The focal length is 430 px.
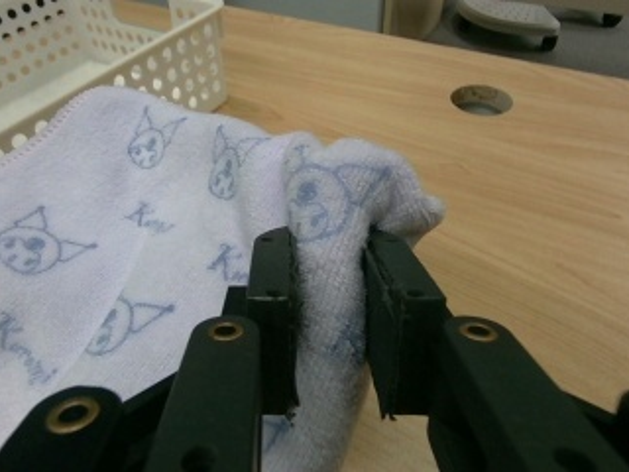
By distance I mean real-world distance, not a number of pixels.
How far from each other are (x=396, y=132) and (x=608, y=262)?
16.6 cm

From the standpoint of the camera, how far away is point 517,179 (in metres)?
0.297

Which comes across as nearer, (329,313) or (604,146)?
(329,313)

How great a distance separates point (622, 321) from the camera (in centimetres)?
22.3

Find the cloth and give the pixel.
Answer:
(335, 211)

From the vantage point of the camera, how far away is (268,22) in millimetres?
499

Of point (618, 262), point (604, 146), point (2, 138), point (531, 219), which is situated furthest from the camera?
point (604, 146)

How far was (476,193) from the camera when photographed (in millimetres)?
289

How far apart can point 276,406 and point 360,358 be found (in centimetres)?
2.2

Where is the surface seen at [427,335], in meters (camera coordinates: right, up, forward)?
(0.020, -0.017, 0.076)

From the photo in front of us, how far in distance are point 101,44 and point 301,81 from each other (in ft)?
0.701

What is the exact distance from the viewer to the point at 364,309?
3.63 inches

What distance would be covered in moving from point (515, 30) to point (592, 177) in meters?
1.607

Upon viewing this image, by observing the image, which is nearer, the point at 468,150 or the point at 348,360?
the point at 348,360

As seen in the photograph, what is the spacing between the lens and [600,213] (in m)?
0.274

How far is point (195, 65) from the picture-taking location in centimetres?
32.2

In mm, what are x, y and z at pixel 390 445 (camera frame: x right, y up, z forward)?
(32, -89, 184)

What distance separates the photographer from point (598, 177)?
0.296m
